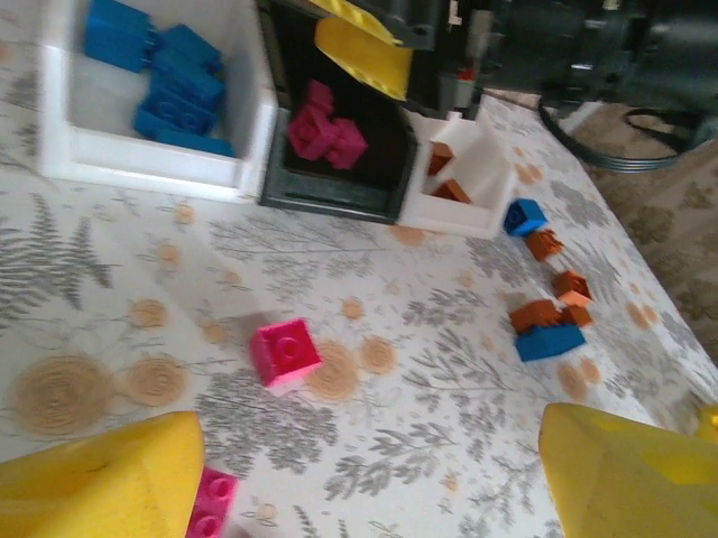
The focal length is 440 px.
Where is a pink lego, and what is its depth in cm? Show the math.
Location: (286, 353)
Endpoints: (253, 364), (312, 340)
Apparent size = √((312 − 253)² + (364 − 340)²) = 64 px
Physical size ≈ 3.8 cm
Distance = focal length × physical size / apparent size = 440 × 3.8 / 64 = 26.1 cm
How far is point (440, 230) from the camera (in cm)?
39.0
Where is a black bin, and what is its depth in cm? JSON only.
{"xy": [338, 202], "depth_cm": 32.9}
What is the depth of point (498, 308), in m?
0.419
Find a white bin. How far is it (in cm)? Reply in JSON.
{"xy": [67, 147], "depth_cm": 23.2}
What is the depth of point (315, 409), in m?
0.270
